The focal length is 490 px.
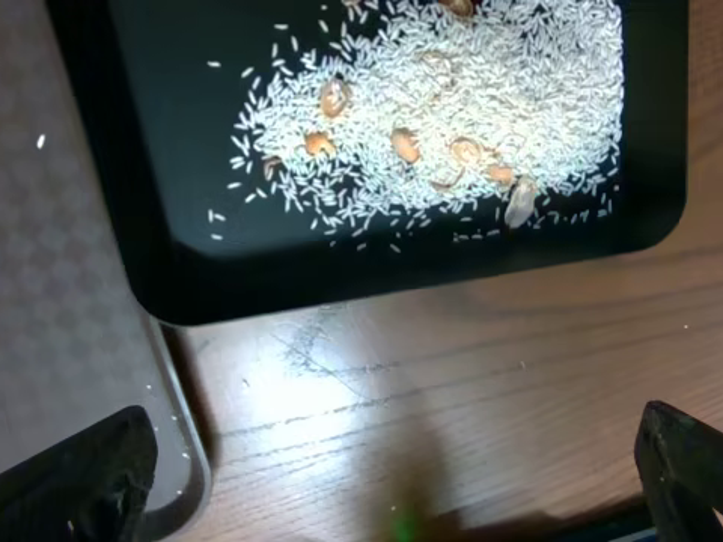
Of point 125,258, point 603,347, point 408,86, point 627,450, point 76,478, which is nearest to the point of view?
point 76,478

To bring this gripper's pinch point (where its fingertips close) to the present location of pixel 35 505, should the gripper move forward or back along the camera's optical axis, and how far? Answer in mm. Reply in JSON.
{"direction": "back", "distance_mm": 28}

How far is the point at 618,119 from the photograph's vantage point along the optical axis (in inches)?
10.21

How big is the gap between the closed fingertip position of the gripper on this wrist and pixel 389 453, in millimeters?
231

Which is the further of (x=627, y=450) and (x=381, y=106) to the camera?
(x=627, y=450)

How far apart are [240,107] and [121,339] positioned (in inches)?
5.64

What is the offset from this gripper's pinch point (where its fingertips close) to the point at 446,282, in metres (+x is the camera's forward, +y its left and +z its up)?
(0.158, -0.040, 0.028)

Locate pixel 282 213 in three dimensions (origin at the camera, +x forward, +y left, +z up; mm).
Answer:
(265, 42, 31)

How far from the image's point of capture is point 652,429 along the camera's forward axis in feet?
0.289

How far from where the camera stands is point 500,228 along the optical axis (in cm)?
27.3

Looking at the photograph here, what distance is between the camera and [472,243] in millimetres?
274

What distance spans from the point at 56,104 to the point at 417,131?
0.180 metres

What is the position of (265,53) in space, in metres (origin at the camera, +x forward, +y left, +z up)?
(0.244, 0.047, 0.108)

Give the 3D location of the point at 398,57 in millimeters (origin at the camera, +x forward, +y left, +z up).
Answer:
(246, -19, 108)

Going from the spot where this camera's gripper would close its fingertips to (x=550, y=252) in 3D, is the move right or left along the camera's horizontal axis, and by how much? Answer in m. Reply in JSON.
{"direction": "right", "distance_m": 0.100}

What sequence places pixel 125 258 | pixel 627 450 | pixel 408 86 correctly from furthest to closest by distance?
pixel 627 450
pixel 408 86
pixel 125 258

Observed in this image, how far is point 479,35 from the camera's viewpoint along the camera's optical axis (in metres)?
0.245

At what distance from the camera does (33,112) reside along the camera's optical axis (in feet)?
0.807

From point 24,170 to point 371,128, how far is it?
0.578 ft

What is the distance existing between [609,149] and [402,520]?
26.5 centimetres

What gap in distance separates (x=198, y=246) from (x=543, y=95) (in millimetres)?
201

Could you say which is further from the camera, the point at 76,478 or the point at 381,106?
the point at 381,106

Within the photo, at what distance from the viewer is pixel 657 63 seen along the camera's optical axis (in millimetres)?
233

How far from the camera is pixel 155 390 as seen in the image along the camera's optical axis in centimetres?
28.7

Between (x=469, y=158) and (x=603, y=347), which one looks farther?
(x=603, y=347)

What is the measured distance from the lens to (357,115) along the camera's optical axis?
25.2 cm

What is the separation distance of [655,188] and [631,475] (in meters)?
0.201
